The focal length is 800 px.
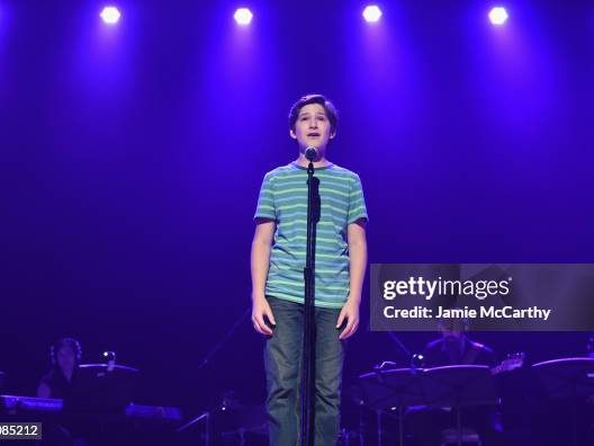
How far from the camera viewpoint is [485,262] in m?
7.75

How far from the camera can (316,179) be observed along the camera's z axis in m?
3.35

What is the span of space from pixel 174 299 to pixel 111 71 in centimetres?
237

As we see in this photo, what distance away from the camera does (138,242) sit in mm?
8031

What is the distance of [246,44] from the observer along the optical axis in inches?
304

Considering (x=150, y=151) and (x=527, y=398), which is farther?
(x=150, y=151)

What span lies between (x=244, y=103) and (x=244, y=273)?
1718 millimetres

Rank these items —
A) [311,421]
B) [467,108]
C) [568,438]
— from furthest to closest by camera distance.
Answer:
[467,108], [568,438], [311,421]

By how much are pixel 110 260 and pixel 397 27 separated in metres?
3.65

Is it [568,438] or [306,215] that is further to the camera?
[568,438]

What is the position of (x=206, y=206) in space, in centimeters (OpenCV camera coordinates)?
(-90, -16, 795)

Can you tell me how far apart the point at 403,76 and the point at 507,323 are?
2.58 metres

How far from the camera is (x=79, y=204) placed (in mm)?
7875

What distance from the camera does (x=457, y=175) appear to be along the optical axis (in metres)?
7.67

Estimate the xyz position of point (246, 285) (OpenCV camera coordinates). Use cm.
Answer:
(-51, 64, 814)

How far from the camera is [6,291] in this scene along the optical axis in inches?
317

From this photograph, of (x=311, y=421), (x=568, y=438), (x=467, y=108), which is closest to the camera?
(x=311, y=421)

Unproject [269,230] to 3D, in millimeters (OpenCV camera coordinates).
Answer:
(-123, 33, 3555)

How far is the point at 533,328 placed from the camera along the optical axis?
8045 mm

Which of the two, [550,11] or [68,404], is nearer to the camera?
[68,404]

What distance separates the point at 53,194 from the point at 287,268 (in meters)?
5.01

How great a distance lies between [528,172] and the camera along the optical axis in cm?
761

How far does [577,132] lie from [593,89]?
0.42 metres
